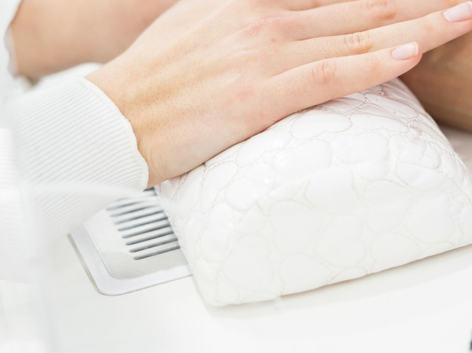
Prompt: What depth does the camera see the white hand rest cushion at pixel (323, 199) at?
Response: Around 611 millimeters

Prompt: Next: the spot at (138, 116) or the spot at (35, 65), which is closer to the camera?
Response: The spot at (138, 116)

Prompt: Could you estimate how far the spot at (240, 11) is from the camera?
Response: Around 684 millimeters

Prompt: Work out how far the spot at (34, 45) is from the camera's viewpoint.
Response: Around 770 millimeters

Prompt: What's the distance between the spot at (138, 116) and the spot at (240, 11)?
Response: Around 68 millimeters

